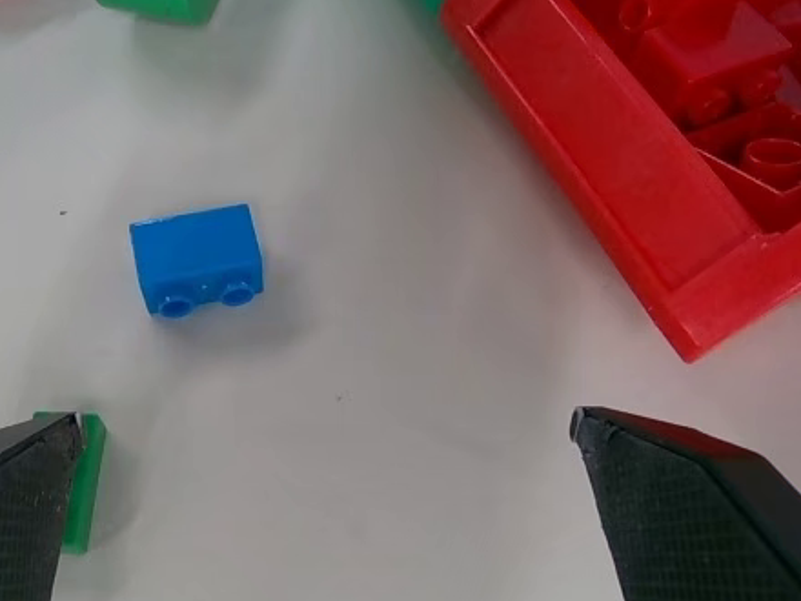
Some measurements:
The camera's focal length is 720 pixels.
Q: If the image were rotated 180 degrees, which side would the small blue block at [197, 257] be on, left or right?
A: right
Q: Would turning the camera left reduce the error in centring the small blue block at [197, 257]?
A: yes
